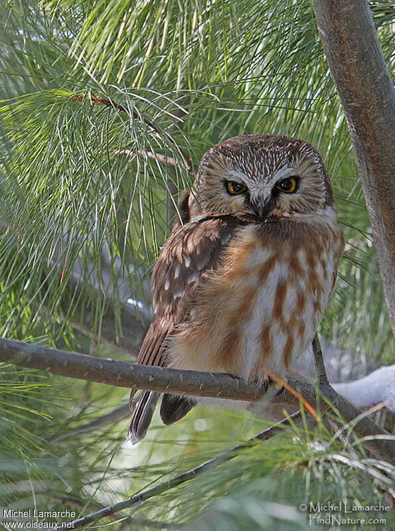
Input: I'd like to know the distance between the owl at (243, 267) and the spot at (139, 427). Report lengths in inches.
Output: 3.9 inches.
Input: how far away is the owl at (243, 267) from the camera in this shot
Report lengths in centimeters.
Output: 48.2 centimeters.
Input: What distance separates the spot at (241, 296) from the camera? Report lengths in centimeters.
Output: 48.2 centimeters.
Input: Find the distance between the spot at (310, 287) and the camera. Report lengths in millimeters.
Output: 489 millimeters.
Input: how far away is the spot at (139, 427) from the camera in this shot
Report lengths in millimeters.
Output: 503 millimeters.
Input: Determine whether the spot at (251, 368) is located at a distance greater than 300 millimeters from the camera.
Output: Yes.
